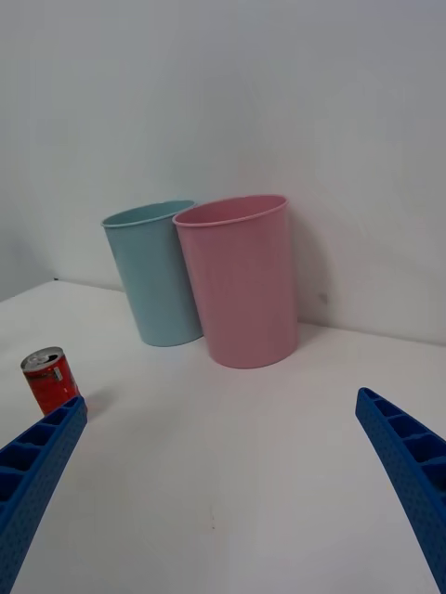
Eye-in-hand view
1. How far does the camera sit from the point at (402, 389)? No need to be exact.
approx. 44 cm
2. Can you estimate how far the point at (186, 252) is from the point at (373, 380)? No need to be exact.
approx. 30 cm
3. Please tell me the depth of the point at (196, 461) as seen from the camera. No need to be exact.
approx. 40 cm
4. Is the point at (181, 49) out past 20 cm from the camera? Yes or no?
yes
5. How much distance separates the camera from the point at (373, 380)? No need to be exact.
approx. 47 cm
